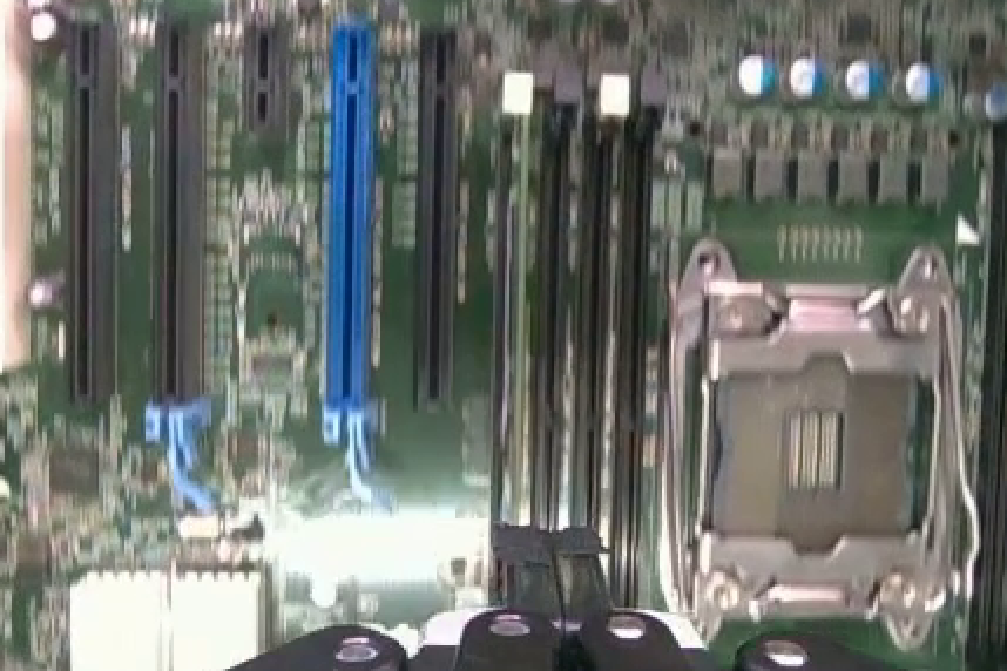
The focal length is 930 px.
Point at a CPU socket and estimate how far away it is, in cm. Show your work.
Pixel: (818, 489)
Endpoints: (813, 617), (824, 284)
Apparent span = √((824 - 813)² + (617 - 284)²) = 333 px
Real span ≈ 8.4 cm
Depth = focal length × real span / apparent span = 930 × 8.4 / 333 = 23.5 cm
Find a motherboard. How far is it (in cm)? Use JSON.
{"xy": [644, 198], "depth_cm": 22.6}
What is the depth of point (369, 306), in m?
0.224
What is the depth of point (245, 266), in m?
0.224
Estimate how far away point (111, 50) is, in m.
0.217
